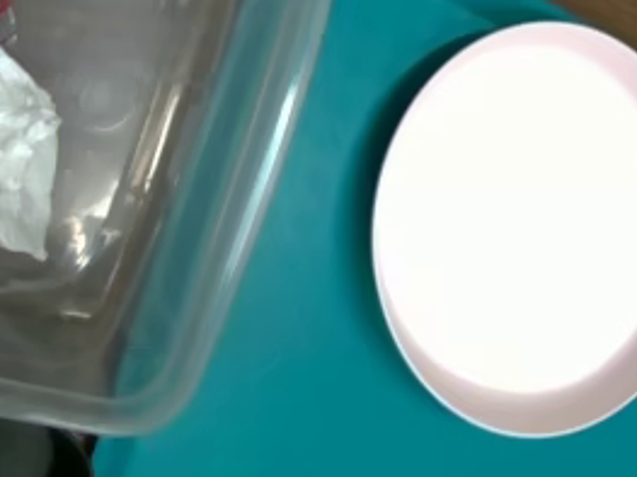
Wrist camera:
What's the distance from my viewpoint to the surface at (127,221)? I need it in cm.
About 30.6 cm.

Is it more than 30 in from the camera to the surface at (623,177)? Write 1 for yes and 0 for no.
0

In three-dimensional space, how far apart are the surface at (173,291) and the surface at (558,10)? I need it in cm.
About 22.3 cm.

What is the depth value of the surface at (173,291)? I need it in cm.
About 24.3 cm.

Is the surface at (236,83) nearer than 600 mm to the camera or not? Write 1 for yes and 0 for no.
1

